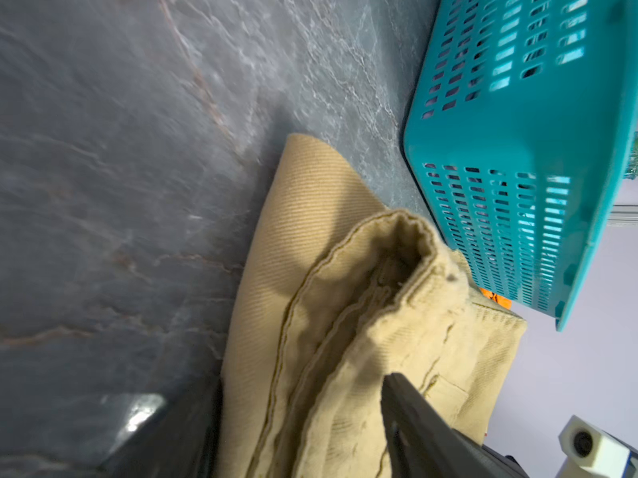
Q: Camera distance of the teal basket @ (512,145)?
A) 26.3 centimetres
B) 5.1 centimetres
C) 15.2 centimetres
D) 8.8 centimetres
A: C
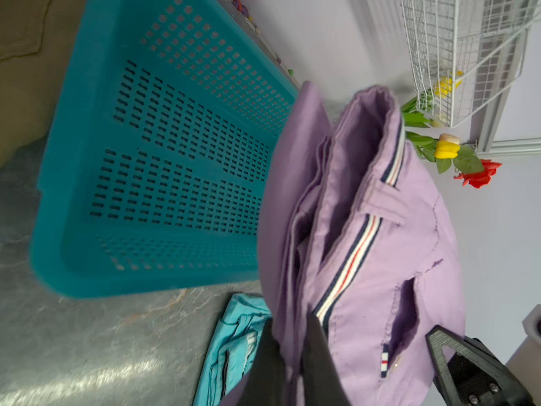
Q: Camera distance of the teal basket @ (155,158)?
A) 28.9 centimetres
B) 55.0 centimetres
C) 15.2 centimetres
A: A
